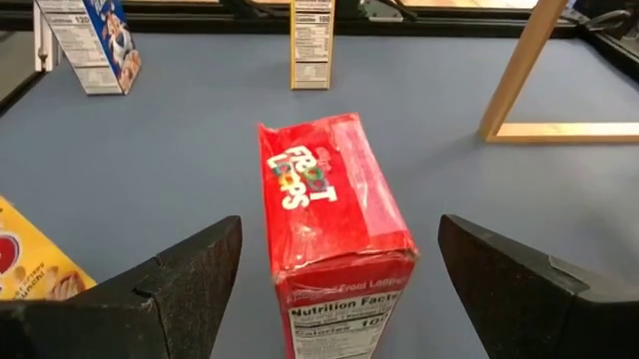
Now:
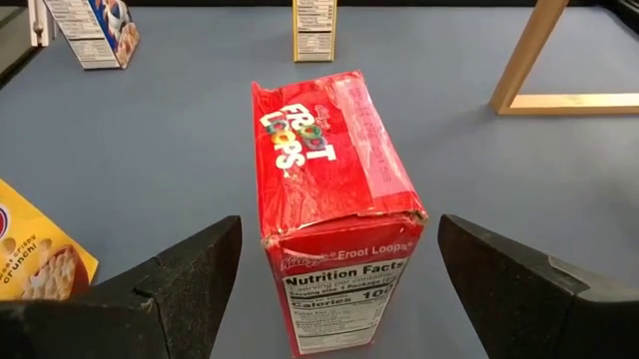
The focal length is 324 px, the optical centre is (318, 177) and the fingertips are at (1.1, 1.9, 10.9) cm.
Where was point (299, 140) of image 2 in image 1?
[303, 181]
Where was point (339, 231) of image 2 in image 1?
[341, 267]
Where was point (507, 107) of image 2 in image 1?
[494, 135]
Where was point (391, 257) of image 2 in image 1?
[387, 290]
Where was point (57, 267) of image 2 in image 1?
[62, 294]
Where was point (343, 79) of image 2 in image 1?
[342, 121]
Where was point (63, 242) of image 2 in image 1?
[69, 269]
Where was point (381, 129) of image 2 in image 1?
[377, 171]
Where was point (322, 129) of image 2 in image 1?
[324, 171]
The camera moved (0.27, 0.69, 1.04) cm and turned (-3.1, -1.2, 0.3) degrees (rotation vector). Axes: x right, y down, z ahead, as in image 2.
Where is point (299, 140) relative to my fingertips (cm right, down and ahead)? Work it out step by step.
Same point in image 1: (303, 181)
Lens distortion: small
Corrected for the turn = (303, 181) rotated by (3.1, 1.2, -0.3) degrees = (310, 164)
Parallax in y = 164 - 140 = 24 px
Pixels from centre = 164 - 177 = -13 px
Depth = (focal length * move down - pixels from centre * move ahead) / parallax = (324 * 0.69 - (-13) * 1.04) / 24 = (223.56 - (-13.52)) / 24 = 237.08 / 24 = 9.9 cm
Right of the camera = (x - centre x) * depth / focal length = (299 - 318) * 9.9 / 324 = -0.6 cm
Down from the camera = (y - centre y) * depth / focal length = (140 - 177) * 9.9 / 324 = -1.1 cm
Offset = (right, down, depth) - fingertips = (-0.6, -1.1, 9.9) - (1.1, 1.9, 10.9) = (-1.7, -3.0, -1.0) cm
If I closed now, would that point be between the fingertips? no
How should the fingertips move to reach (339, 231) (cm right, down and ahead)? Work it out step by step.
Same point in image 1: (341, 267)
Lens distortion: small, but the point shifts too little to triangulate reliably
Estimated depth: about 7.6 cm
Right of the camera = (x - centre x) * depth / focal length = (339 - 318) * 7.6 / 324 = 0.5 cm
Down from the camera = (y - centre y) * depth / focal length = (231 - 177) * 7.6 / 324 = 1.3 cm
Offset = (right, down, depth) - fingertips = (0.5, 1.3, 7.6) - (1.1, 1.9, 10.9) = (-0.6, -0.6, -3.3) cm
If I closed now, would that point be between the fingertips? maybe
